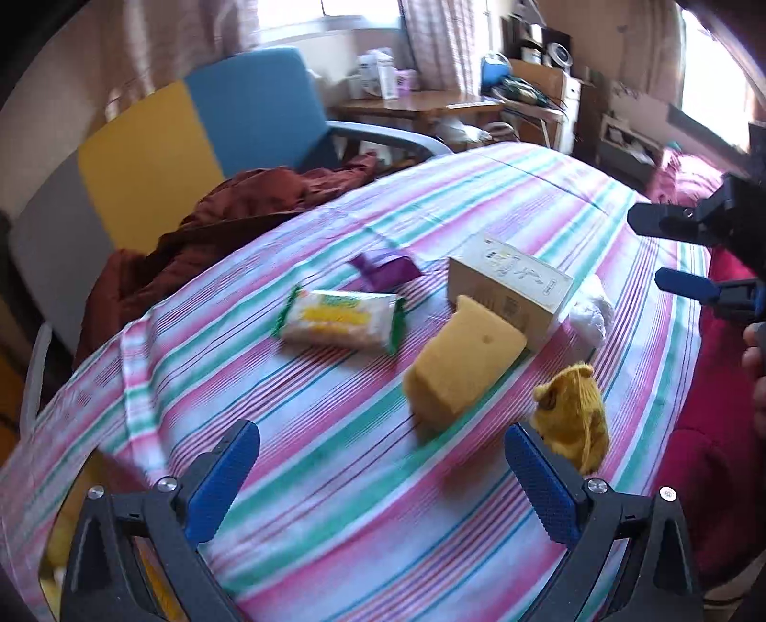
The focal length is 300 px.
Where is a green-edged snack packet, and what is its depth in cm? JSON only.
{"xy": [343, 321], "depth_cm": 23.9}
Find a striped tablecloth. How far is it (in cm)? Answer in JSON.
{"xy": [297, 483], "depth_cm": 17.8}
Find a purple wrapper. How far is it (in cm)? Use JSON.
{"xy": [386, 268], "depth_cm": 26.0}
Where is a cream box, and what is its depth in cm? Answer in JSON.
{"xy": [512, 285], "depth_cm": 20.1}
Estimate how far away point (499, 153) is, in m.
0.487
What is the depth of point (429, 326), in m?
0.249
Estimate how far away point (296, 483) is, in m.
0.178
